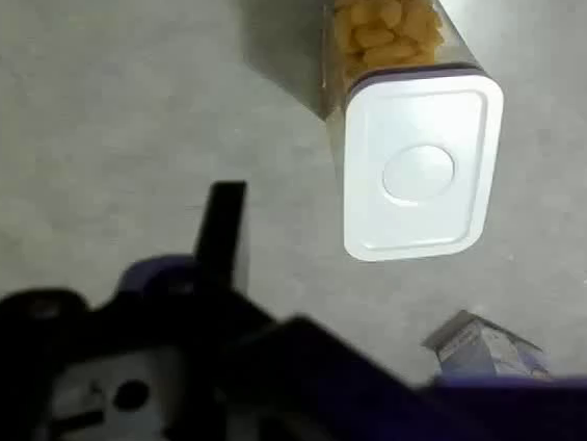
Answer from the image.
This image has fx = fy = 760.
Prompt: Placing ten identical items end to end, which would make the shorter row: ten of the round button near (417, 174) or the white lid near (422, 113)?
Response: the round button

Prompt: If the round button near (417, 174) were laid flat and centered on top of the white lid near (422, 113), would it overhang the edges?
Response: no

